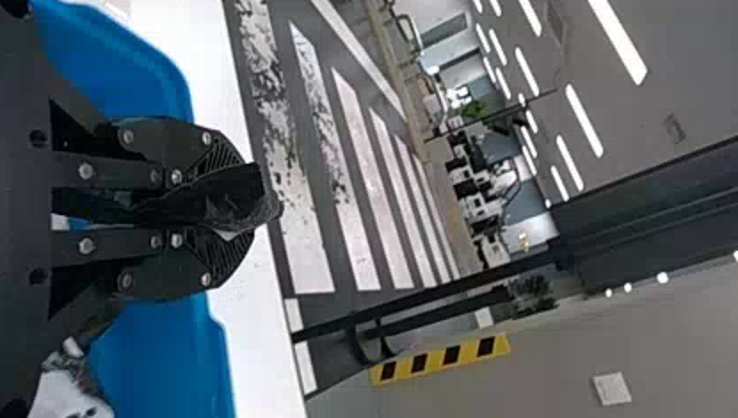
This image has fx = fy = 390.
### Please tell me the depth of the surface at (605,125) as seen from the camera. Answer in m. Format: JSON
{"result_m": 5.21}

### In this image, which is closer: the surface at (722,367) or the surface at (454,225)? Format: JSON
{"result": "surface at (722,367)"}

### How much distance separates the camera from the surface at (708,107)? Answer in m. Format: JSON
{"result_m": 2.96}

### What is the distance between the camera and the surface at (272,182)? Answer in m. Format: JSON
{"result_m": 2.03}

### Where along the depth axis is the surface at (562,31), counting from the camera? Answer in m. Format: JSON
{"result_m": 5.34}

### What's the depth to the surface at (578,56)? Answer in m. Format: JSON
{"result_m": 5.15}

